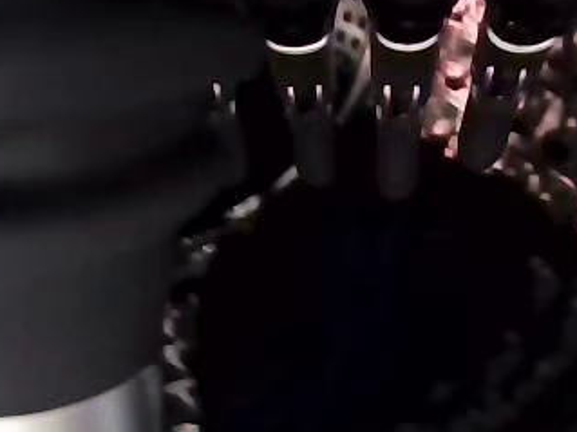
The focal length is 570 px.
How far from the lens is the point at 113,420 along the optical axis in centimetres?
7.1

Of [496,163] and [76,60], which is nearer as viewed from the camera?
[76,60]

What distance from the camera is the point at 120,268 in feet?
0.206

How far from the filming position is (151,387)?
7.6 centimetres

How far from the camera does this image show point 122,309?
6.5 cm

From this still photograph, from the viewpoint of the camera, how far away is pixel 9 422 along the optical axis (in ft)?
0.217

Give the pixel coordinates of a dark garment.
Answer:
(369,313)

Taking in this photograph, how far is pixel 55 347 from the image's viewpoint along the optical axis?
0.063m

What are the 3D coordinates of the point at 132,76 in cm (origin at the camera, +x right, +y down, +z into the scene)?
(-1.3, -1.2, 5.3)

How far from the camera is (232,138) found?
0.223ft

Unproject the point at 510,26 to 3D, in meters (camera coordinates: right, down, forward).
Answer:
(0.040, -0.033, 0.108)

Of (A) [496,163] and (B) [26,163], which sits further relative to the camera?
(A) [496,163]

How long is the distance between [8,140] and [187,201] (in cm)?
1.8

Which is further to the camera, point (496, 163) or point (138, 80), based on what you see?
point (496, 163)

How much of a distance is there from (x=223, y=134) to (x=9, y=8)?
0.024 meters

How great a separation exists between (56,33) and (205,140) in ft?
0.061

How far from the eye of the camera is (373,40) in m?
0.120

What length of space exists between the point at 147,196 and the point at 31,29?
0.017 metres
